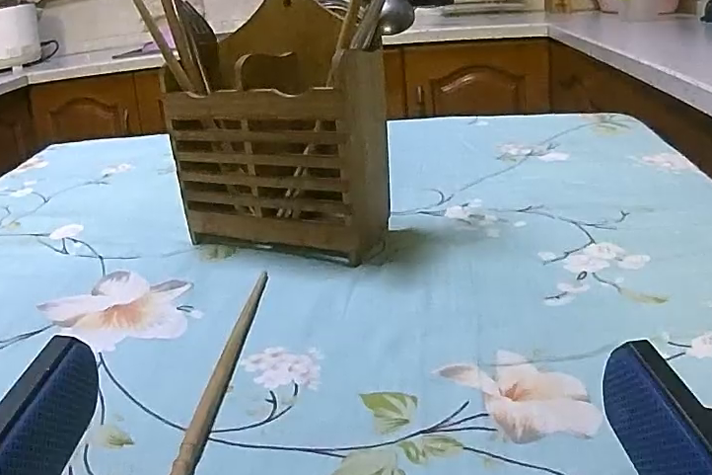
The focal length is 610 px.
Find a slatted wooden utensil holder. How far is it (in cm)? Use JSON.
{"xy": [271, 167], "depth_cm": 40.5}
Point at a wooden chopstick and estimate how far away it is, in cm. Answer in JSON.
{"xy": [167, 51], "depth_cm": 41.9}
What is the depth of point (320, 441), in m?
0.235
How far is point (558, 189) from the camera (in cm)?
48.2
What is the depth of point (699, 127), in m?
0.611
